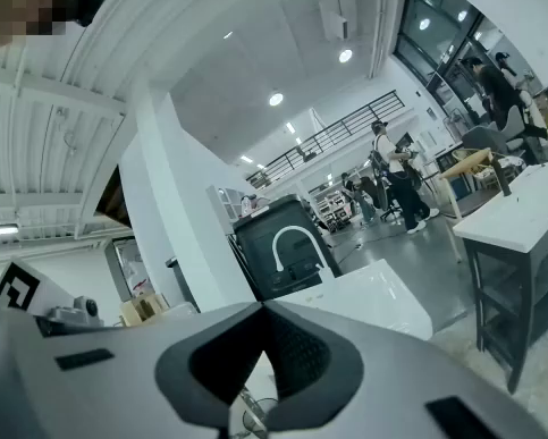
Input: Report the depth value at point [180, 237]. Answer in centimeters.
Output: approx. 84.7 centimeters
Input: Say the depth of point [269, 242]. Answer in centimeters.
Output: approx. 112.4 centimeters
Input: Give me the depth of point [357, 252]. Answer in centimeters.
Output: approx. 263.6 centimeters
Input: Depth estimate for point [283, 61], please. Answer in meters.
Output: approx. 4.012 meters
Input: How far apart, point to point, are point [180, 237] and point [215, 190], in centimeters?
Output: approx. 170.0 centimeters
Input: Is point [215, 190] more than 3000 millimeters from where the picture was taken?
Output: no
